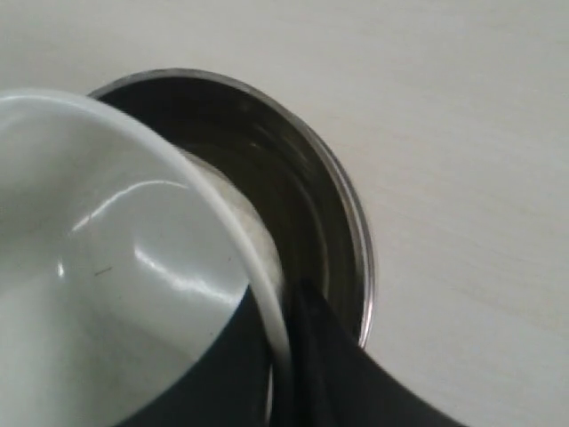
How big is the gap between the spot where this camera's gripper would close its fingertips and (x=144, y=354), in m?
0.059

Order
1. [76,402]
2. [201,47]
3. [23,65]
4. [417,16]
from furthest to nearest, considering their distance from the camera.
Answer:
[23,65] → [201,47] → [417,16] → [76,402]

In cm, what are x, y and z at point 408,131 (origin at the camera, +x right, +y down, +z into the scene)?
(5.7, -3.0, 20.0)

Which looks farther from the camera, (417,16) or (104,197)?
(417,16)

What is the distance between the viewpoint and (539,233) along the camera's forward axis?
0.587 feet

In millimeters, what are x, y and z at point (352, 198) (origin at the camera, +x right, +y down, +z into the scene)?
(31, 1, 197)

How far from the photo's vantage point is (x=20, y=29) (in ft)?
0.923

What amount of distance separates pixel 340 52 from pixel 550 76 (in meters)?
0.091

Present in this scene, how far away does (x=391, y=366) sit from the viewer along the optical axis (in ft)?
0.627

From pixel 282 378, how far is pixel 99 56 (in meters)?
0.232

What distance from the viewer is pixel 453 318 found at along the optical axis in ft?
0.609

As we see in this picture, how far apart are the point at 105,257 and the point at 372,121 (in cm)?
12.9

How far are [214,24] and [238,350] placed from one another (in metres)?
0.200

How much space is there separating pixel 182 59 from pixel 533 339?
214 millimetres

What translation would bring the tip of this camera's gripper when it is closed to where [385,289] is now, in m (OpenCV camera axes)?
(0.046, 0.009, 0.075)

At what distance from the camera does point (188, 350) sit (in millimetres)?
149

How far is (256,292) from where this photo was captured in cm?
10.5

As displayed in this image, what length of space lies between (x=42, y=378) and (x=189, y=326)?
4.8cm

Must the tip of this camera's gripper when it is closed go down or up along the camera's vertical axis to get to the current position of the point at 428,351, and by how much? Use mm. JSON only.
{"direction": "down", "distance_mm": 34}

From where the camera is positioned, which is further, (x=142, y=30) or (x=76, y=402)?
(x=142, y=30)

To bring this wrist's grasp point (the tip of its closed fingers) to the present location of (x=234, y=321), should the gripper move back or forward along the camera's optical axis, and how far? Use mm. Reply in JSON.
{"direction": "back", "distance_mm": 28}

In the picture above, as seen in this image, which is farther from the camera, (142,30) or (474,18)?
(142,30)

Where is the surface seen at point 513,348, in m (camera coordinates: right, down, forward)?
(0.092, 0.061, 0.178)

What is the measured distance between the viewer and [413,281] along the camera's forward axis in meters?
0.192

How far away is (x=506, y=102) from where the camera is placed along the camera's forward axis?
18.8cm

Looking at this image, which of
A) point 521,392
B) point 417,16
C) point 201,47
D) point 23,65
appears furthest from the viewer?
point 23,65

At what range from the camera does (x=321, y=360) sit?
78 millimetres
